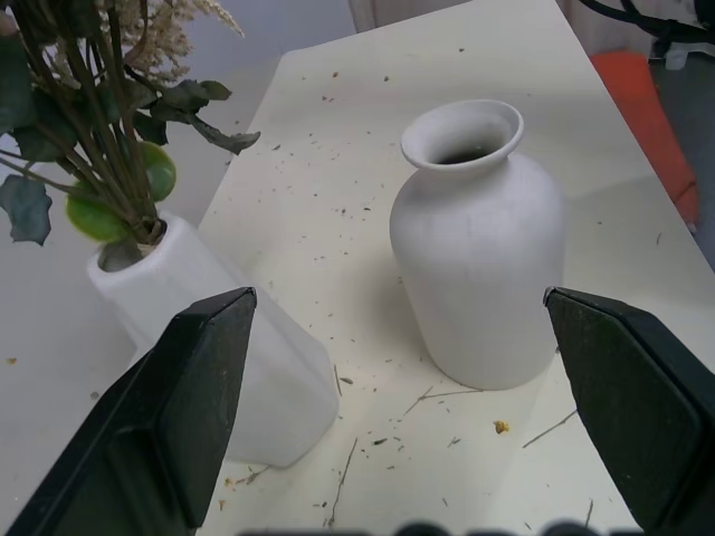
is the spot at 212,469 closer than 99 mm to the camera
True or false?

true

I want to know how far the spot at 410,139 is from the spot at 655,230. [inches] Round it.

~7 in

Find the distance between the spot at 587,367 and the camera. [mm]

~87 mm

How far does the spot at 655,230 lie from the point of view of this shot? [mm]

~265 mm

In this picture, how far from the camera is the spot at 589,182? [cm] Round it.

~31 cm

